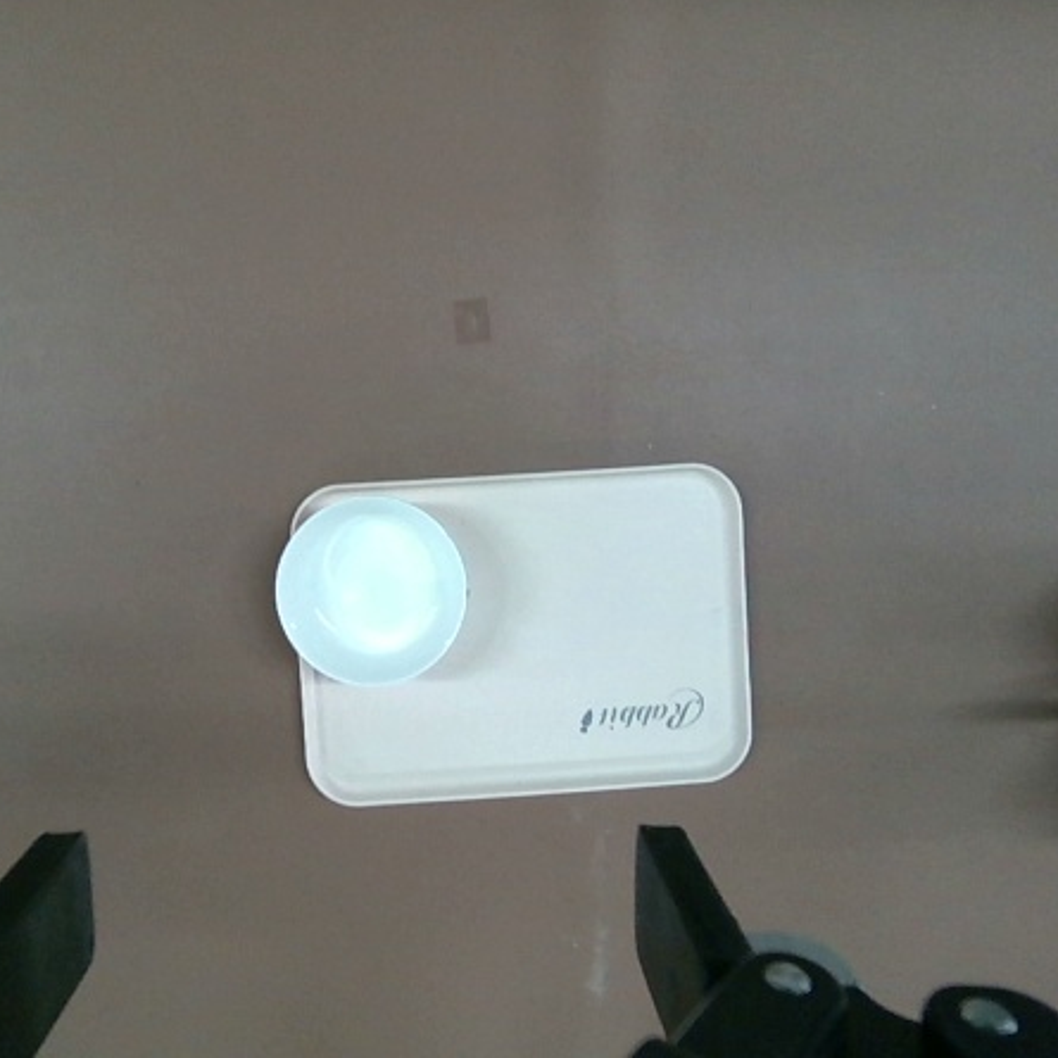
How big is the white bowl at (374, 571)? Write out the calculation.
Physical size ~ 11.9 cm
Edges: (276, 592), (464, 592)
Apparent size = 464 - 276 = 188 px
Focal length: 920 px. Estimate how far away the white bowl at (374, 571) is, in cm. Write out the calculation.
Depth = focal length * physical size / apparent size = 920 * 11.9 / 188 = 58.2 cm
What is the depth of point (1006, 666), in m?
0.640
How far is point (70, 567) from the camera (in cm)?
62.5
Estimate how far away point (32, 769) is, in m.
0.629
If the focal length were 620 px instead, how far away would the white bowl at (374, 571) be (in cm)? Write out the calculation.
Depth = focal length * physical size / apparent size = 620 * 11.9 / 188 = 39.2 cm
